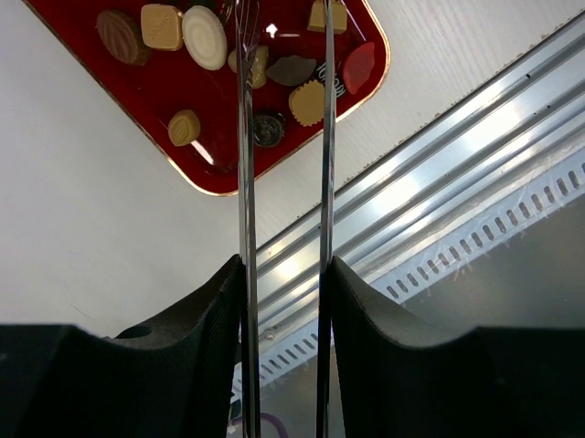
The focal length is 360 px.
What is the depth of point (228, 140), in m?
0.269
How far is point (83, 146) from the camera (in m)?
0.271
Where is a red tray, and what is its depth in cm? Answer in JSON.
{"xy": [171, 84], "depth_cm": 25.1}
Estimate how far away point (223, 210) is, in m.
0.297
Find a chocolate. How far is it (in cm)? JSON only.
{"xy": [121, 36], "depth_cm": 22.4}
